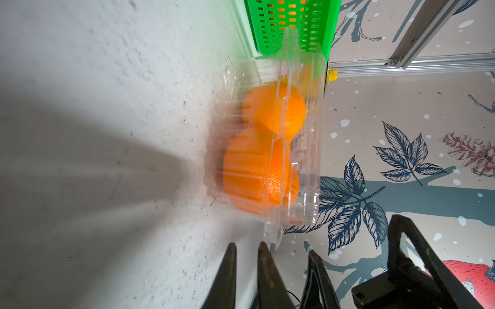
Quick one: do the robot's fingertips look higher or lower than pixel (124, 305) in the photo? higher
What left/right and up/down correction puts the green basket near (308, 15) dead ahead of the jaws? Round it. 2 inches to the right / 5 inches up
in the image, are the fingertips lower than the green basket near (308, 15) yes
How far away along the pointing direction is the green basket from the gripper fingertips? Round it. 6 inches
